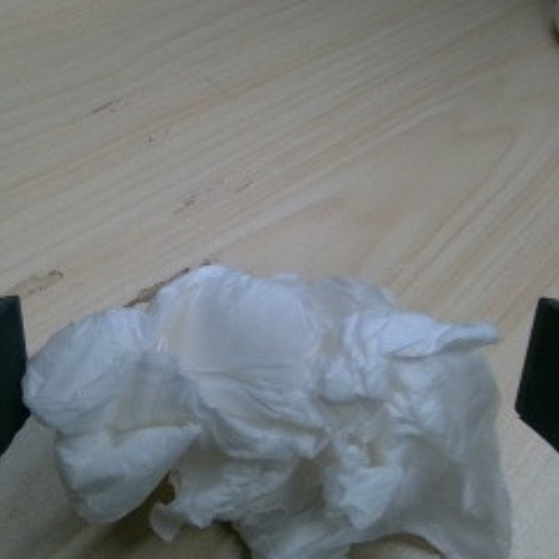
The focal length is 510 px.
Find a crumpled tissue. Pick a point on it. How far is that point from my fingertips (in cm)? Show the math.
Where the fingertips would meet: at (271, 313), depth ≈ 11.4 cm
Crumpled tissue: at (276, 413), depth ≈ 8.4 cm
Ahead = object depth − fingertip depth = 8.4 − 11.4 = -3.0 cm
Right of the fingertips ≈ -0.2 cm
Down from the fingertips ≈ 1.5 cm
Straight-line distance = √(ahead² + right² + down²) = √((-3.0)² + (-0.2)² + 1.5²) = 3.4 cm
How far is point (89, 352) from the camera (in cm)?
8.6
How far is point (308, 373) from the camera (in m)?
0.08
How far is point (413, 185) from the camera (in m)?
0.18
